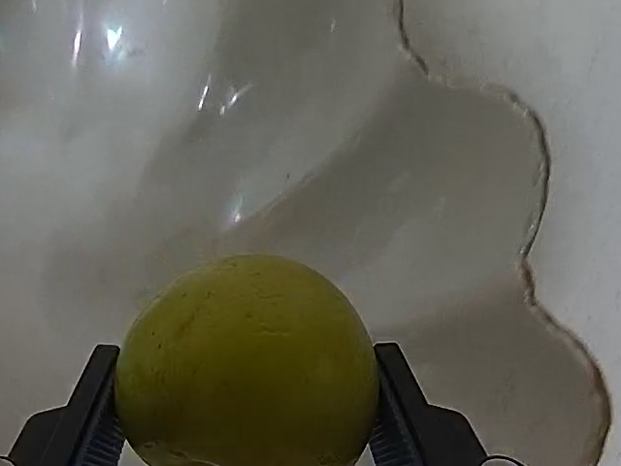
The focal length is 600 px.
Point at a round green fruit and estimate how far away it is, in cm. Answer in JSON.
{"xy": [245, 389], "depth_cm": 8.8}
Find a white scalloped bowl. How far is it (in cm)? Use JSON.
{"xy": [23, 114], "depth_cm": 19.0}
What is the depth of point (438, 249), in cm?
13.4
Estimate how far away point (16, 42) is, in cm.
18.1
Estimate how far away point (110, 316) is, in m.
0.171
